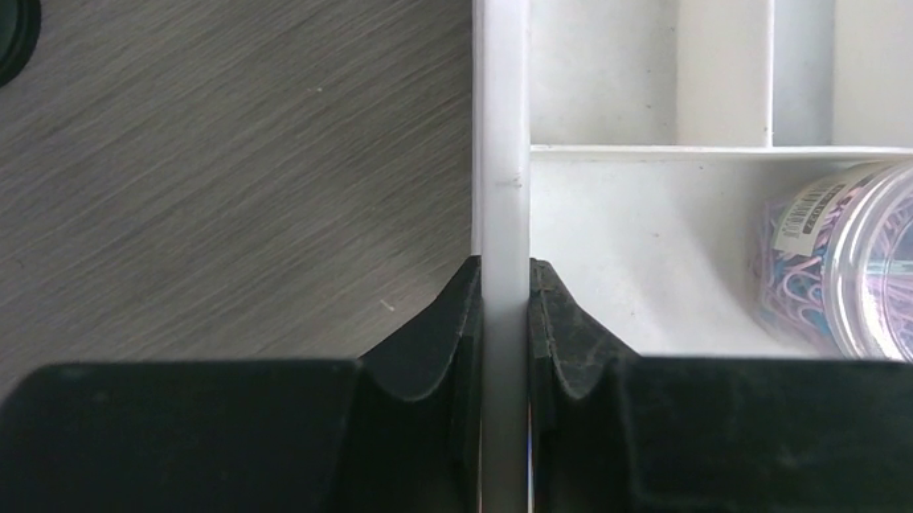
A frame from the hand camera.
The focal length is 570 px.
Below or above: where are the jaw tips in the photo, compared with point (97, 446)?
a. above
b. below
a. above
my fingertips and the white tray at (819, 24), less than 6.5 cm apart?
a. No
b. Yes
a. No
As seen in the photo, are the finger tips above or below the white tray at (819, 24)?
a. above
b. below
b. below
